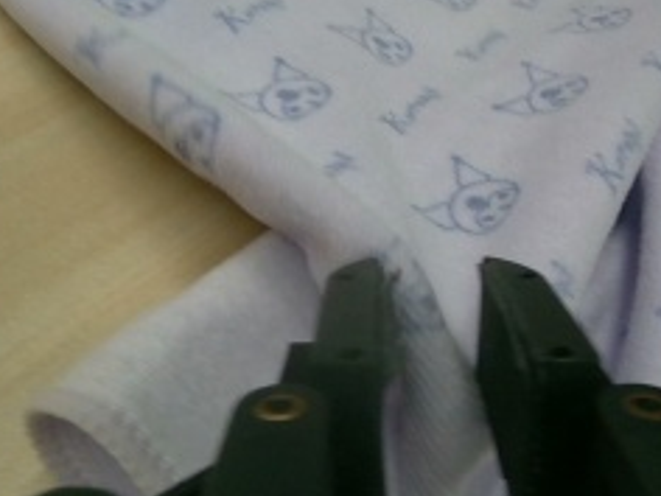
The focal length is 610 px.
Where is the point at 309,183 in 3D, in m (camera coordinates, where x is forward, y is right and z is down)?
(0.116, -0.004, -0.012)

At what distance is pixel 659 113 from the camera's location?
17.4 cm

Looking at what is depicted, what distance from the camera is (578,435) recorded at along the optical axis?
0.07 metres

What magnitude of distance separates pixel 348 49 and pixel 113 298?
10.1 cm

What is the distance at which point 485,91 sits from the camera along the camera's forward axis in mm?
183

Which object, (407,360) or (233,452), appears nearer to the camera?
(233,452)

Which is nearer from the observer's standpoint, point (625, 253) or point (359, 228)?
point (359, 228)

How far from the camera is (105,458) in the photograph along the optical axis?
0.09 m

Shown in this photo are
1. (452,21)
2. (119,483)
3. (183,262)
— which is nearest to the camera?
(119,483)

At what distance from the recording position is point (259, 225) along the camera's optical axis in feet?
0.53

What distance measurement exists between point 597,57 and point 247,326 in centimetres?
14.9

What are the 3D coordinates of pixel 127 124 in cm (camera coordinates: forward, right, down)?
(16.6, -5.3, -3.2)

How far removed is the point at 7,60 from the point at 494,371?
0.15 m

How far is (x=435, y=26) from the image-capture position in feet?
0.68

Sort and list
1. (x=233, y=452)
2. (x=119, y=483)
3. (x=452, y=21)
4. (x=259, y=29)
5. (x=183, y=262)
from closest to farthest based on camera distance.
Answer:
(x=233, y=452) → (x=119, y=483) → (x=183, y=262) → (x=259, y=29) → (x=452, y=21)

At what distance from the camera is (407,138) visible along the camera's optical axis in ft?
0.55

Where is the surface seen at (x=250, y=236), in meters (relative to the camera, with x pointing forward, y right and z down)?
(0.158, -0.020, -0.003)

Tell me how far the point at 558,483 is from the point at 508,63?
0.15 meters

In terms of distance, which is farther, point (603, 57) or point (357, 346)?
point (603, 57)

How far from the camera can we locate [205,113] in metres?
0.12

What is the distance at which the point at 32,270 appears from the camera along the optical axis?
0.453 ft

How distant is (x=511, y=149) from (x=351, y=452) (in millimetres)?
113
